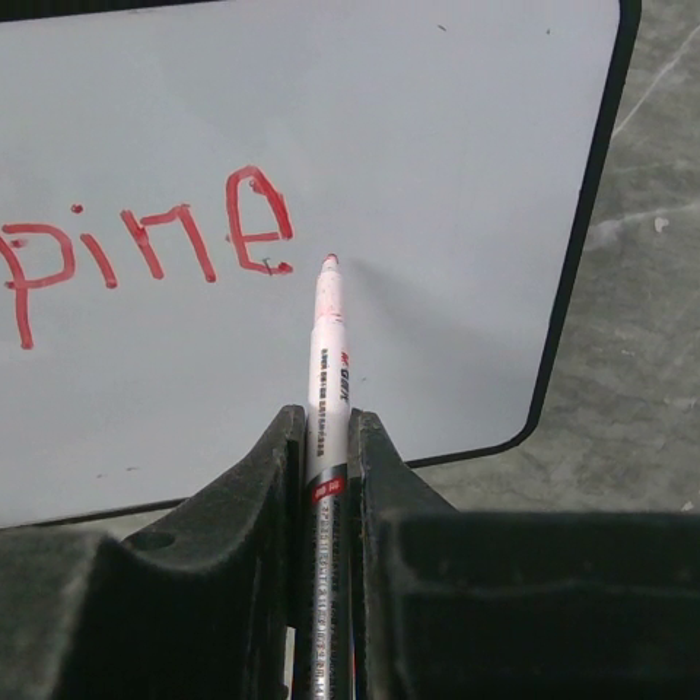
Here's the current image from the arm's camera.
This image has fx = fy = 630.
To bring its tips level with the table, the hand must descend 17.4 centimetres.
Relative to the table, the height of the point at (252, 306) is 12.1 centimetres.
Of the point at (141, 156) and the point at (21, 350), the point at (141, 156) is higher.
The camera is 32.3 centimetres above the table.
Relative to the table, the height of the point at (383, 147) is 16.0 centimetres.
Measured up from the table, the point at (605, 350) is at 0.0 centimetres.
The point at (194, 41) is 18.7 centimetres above the table.
